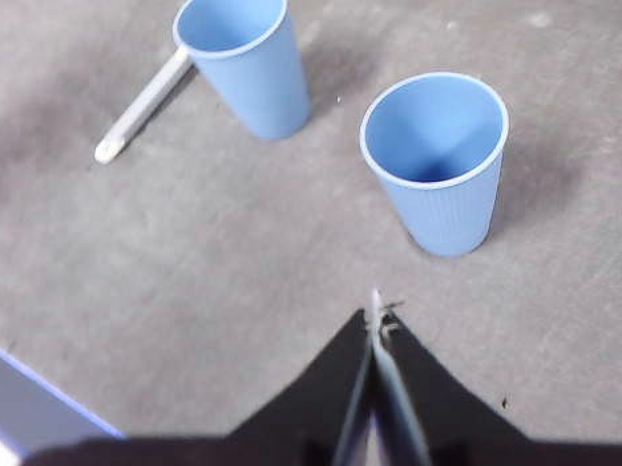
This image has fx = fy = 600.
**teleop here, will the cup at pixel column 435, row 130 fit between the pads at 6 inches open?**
Yes.

